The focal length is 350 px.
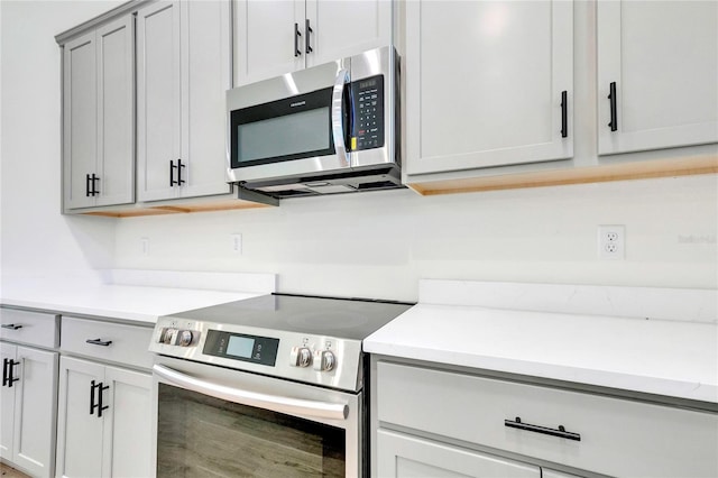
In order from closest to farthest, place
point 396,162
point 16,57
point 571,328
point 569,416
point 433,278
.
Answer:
point 569,416, point 571,328, point 396,162, point 433,278, point 16,57

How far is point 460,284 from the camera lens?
1403 millimetres

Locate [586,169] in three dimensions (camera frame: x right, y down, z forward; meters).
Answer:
(0.73, -0.22, 1.10)

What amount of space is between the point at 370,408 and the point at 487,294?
26.7 inches

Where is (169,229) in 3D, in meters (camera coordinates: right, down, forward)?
(-1.19, -0.06, 2.18)

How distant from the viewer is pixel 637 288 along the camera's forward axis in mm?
1161

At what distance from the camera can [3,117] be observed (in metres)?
2.21

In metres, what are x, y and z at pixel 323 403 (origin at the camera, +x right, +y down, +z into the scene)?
(-0.10, 0.45, 0.94)

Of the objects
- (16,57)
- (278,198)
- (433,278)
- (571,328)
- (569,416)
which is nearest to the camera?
(569,416)

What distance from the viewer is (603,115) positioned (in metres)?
0.97

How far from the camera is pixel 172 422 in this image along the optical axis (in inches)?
47.8

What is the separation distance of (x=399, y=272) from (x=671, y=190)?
0.99m

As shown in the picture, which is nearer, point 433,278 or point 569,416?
point 569,416

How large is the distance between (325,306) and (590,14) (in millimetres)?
1317

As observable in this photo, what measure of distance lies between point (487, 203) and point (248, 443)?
122 cm

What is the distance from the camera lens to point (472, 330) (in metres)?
1.03

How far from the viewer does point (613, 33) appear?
3.15ft

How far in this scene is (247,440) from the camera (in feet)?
3.58

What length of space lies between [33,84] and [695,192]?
3505 mm

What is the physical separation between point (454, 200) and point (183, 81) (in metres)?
1.42

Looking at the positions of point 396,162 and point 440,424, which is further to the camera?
point 396,162

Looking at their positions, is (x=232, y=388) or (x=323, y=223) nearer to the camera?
(x=232, y=388)

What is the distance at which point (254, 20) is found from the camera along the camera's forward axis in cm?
150
